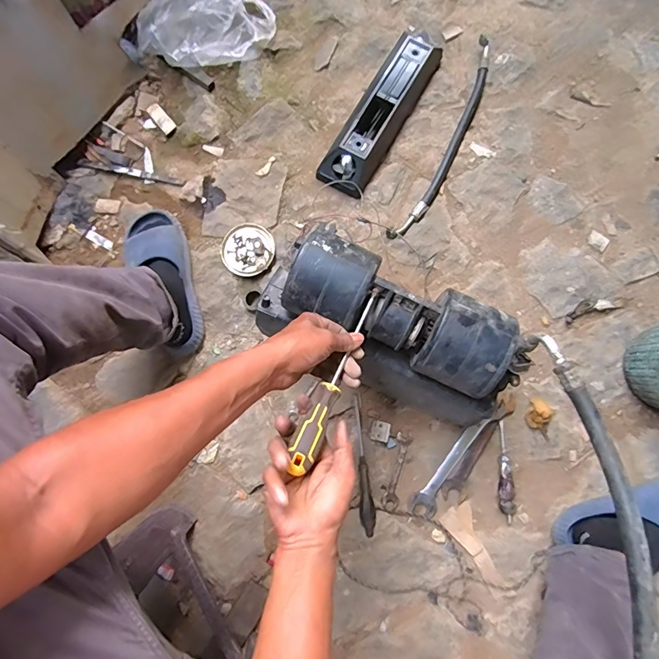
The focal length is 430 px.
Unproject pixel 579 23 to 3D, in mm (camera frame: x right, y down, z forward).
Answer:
(569, -697, 976)

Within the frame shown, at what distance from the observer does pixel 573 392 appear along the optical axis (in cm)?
53.6

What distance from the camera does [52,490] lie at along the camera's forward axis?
0.31m

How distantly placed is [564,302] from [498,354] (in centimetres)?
40.2

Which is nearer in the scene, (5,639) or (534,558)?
(5,639)

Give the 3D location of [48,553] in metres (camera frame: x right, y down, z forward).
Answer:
(-0.195, 0.155, 0.297)

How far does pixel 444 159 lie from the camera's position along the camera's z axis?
90.0cm

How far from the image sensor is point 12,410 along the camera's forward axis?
36.9 centimetres

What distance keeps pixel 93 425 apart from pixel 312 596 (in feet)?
0.83

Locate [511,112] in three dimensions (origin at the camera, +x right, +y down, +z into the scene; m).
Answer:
(0.402, -0.477, 0.945)

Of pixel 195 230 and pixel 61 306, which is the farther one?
pixel 195 230

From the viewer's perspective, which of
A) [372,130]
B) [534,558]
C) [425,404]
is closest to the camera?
[425,404]

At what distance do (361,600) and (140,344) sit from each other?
576 mm

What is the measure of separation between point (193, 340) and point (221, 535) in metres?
0.35

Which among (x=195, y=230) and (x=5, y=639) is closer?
(x=5, y=639)

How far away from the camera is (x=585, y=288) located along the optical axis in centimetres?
84.6

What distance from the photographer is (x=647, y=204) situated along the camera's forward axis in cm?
90.5

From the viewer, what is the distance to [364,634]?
0.74 metres

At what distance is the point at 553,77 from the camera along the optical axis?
953mm

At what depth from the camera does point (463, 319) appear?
0.56 m

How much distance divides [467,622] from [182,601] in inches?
19.49

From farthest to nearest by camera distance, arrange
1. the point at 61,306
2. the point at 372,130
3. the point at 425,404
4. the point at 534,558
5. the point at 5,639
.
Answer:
the point at 372,130
the point at 534,558
the point at 425,404
the point at 61,306
the point at 5,639

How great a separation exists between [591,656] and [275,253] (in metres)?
0.76
